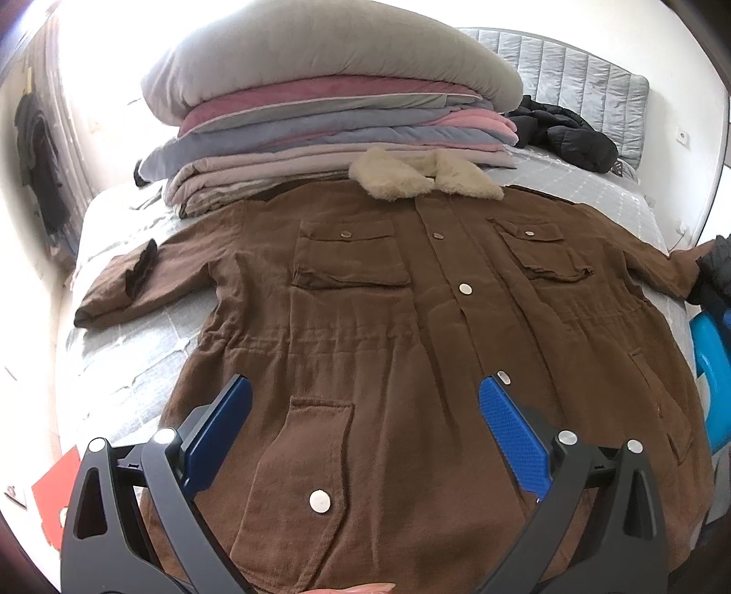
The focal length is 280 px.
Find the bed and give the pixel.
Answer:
(118,365)

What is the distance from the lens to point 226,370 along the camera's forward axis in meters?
0.210

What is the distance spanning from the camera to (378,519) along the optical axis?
0.399 feet

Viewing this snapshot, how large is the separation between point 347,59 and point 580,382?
0.636 meters

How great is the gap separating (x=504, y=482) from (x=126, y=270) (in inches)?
17.77

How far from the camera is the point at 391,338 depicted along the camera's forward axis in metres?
0.241

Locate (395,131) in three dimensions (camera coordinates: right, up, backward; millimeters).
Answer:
(71, 374, -544)

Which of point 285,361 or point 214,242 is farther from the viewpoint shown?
point 214,242

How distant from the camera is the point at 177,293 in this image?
28.1 cm

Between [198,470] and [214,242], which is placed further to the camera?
[214,242]

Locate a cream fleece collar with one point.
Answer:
(425, 176)

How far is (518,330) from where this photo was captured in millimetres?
246

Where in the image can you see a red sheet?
(54, 497)

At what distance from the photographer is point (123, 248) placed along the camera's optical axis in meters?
0.416

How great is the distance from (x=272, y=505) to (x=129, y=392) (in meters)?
0.189

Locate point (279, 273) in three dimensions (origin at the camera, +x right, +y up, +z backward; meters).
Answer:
(-0.093, 0.029, -0.302)

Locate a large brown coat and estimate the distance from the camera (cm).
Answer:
(388, 320), 25.7 cm

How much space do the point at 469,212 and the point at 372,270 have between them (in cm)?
21.7

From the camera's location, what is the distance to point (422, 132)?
0.553 metres

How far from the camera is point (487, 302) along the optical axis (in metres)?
0.274

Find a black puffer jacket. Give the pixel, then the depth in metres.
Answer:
(566, 132), 0.729 metres

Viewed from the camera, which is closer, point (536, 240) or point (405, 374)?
point (405, 374)
